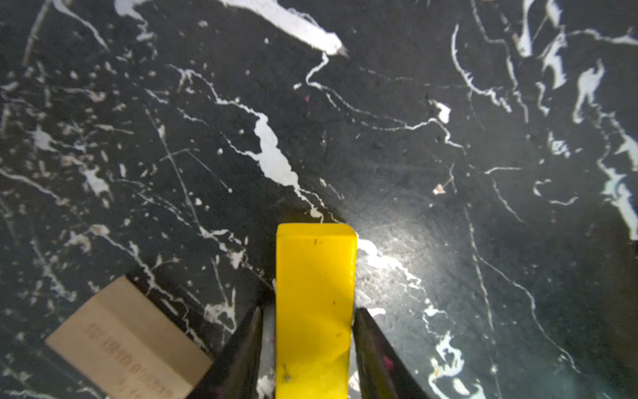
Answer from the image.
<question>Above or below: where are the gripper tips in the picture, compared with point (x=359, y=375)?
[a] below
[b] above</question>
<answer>[b] above</answer>
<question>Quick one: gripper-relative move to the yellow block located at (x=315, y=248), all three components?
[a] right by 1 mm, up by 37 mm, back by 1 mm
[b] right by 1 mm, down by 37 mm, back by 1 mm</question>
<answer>[a] right by 1 mm, up by 37 mm, back by 1 mm</answer>
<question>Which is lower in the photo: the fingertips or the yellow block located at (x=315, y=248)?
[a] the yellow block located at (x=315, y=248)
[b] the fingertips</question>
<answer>[b] the fingertips</answer>
